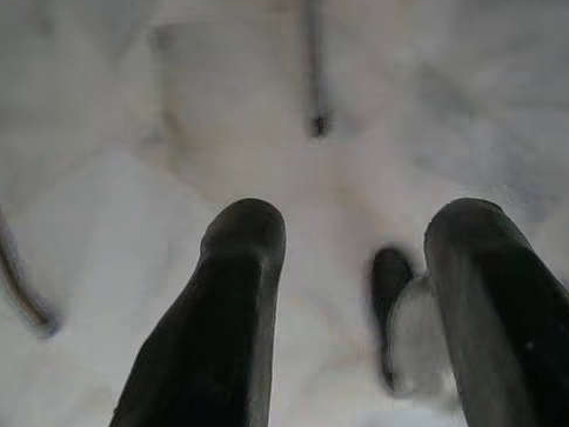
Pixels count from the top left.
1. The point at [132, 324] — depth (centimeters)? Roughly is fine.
~64 centimeters.
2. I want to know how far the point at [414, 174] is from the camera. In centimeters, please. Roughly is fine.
~60 centimeters.
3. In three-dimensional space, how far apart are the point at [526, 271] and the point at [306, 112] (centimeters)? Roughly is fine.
~56 centimeters.
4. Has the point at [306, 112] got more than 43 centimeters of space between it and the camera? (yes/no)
Yes.
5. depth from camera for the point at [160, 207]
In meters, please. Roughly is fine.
~0.64 meters.
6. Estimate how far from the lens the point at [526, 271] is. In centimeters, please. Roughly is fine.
~7 centimeters.
